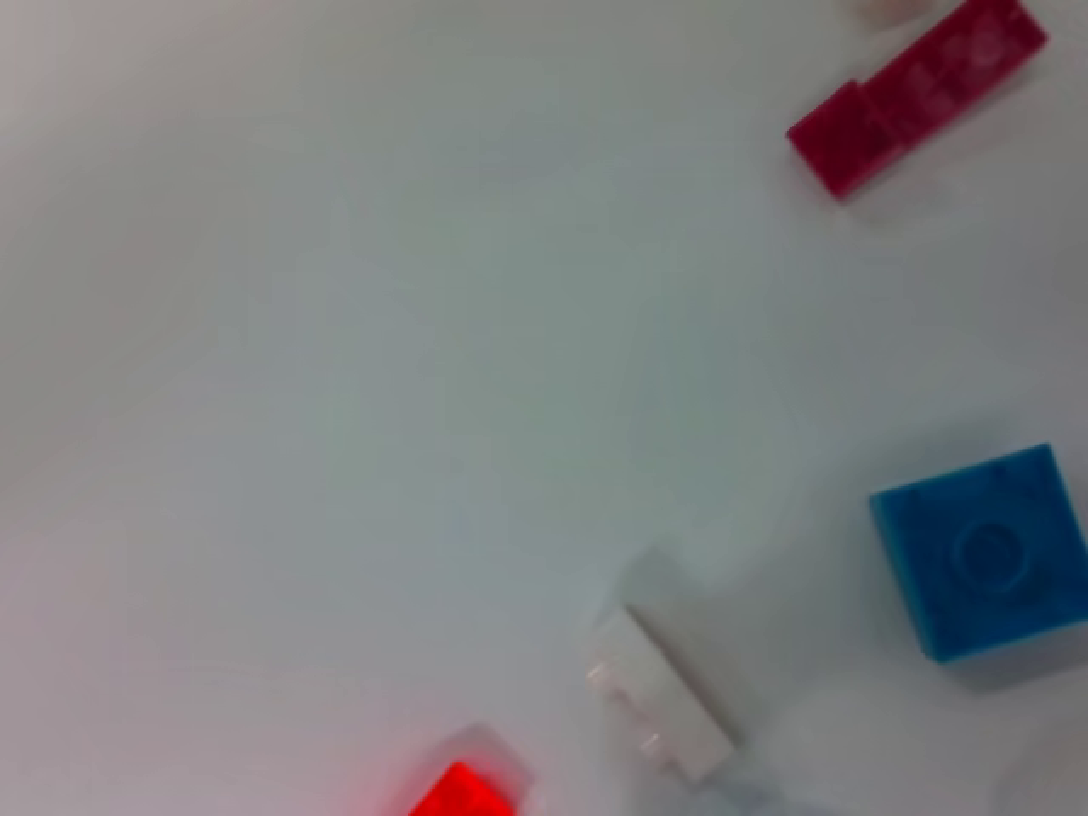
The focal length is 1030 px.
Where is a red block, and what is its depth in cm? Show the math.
Location: (871, 123)
Endpoints: (897, 58), (945, 125)
Span in pixels = √((945 − 897)² + (125 − 58)²) = 82 px
Actual span ≈ 1.6 cm
Distance = focal length × actual span ÷ span in pixels = 1030 × 1.6 ÷ 82 = 20.1 cm
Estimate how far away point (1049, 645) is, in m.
0.190
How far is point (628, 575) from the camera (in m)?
0.196
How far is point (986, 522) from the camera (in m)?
0.185
